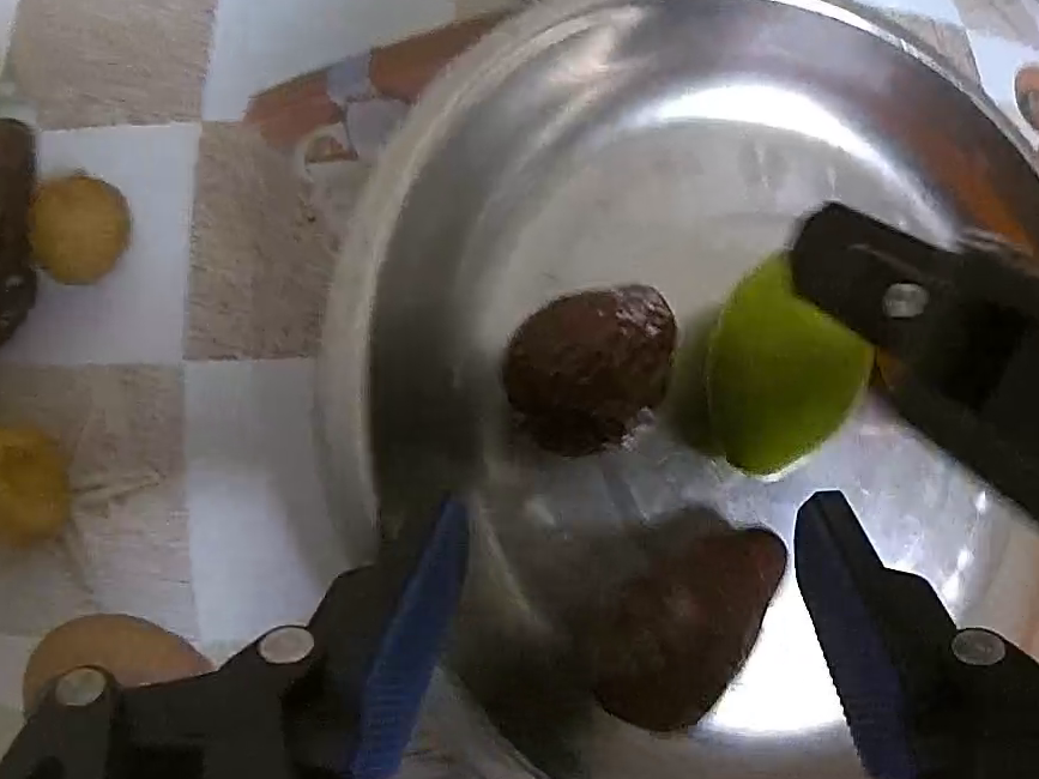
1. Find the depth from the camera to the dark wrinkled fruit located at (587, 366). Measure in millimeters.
140
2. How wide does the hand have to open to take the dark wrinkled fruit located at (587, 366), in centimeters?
3.4
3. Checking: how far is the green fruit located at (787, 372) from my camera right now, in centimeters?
15.2
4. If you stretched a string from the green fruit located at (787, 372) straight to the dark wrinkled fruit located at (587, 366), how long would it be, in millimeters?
43
